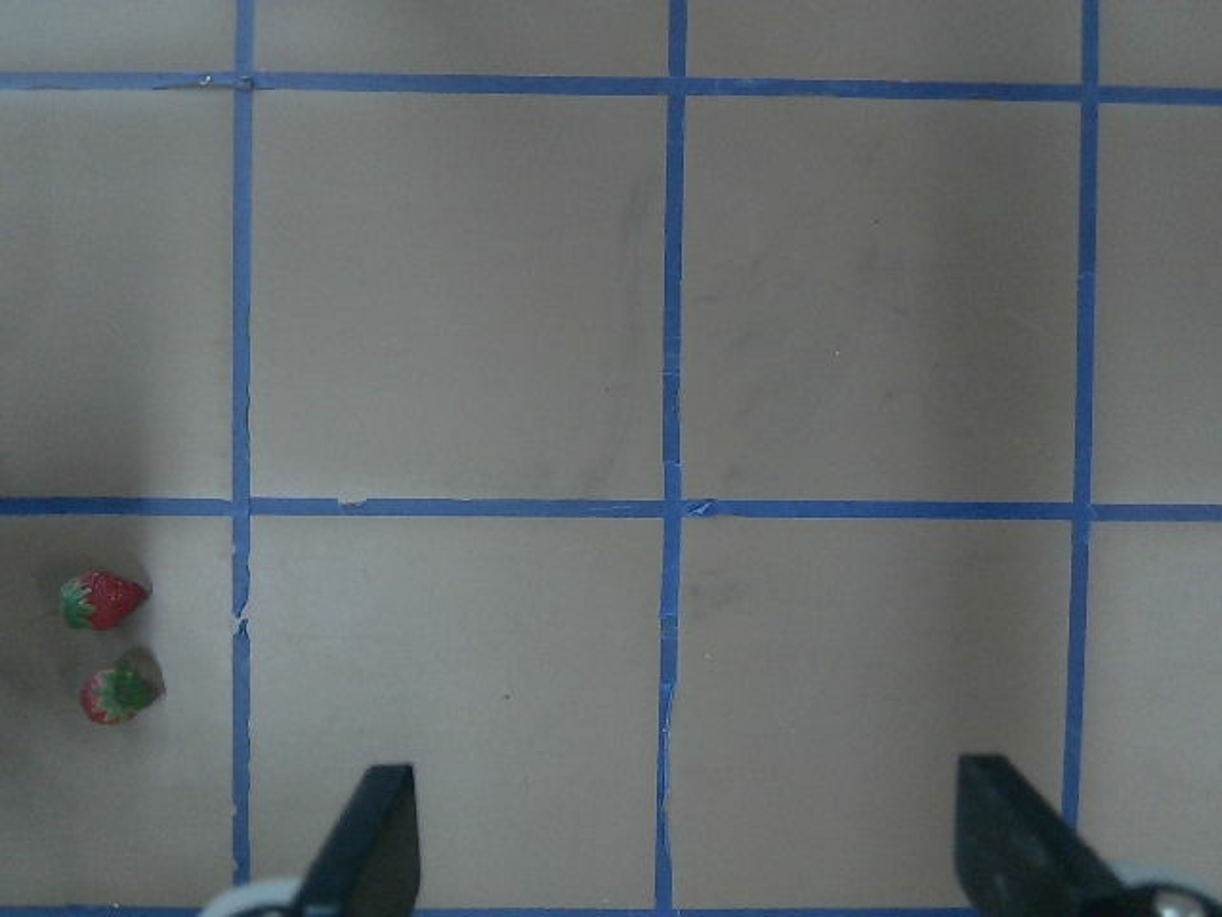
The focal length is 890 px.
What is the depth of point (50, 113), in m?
0.487
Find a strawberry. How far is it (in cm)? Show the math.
Location: (96, 600)
Edge pixels: (105, 572), (105, 629)
Size in the image = 629 − 572 = 57 px
Real size ≈ 3.1 cm
Distance from the camera = focal length × real size / size in the image = 890 × 3.1 / 57 = 48.4 cm
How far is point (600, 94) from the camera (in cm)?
49.2
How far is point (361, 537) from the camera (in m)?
0.501
